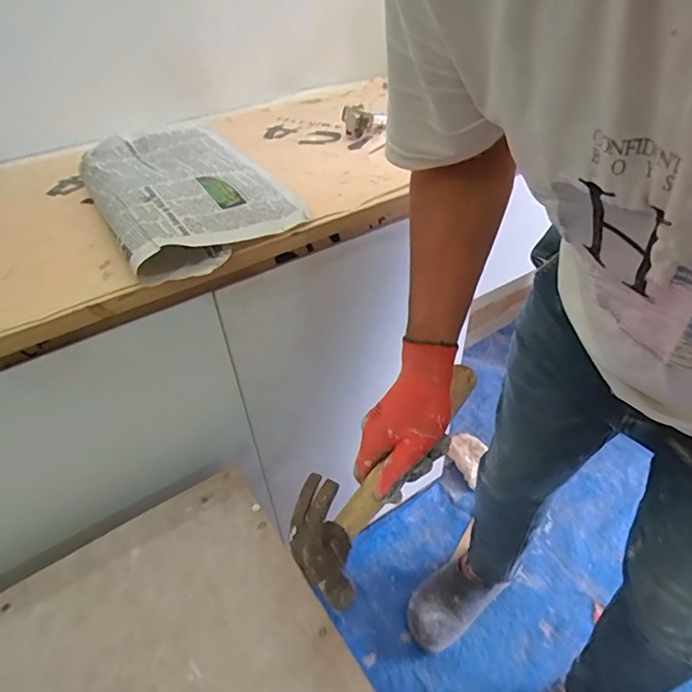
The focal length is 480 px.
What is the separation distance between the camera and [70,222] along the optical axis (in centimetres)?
53.1

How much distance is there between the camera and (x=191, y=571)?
0.502 metres

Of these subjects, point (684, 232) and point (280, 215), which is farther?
point (280, 215)

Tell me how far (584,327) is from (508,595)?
0.821 metres

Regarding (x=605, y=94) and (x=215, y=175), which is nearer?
(x=605, y=94)

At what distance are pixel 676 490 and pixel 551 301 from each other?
249 millimetres

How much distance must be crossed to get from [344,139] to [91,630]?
0.655m

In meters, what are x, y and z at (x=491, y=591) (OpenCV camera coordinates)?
(0.305, 0.511, 1.014)

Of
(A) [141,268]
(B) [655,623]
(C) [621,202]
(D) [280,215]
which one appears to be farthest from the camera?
(B) [655,623]

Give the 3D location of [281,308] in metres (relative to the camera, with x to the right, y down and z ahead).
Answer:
(-0.076, -0.045, 0.567)

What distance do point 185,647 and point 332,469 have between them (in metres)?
0.337

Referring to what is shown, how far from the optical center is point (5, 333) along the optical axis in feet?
1.321

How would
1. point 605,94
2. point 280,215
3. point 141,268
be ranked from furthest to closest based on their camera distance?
point 280,215, point 141,268, point 605,94

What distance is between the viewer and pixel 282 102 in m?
0.829

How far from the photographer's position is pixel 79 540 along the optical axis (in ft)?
1.917

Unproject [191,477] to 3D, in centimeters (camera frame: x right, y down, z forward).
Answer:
(-20.5, 17.4, 64.2)

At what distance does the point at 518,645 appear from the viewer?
3.195 ft

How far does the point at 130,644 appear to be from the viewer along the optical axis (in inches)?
18.03

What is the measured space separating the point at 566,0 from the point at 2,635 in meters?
0.653

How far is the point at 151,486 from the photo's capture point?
24.13 inches

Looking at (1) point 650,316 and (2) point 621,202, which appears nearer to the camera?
(2) point 621,202

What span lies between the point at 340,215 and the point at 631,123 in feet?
1.127

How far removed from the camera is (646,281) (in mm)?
285
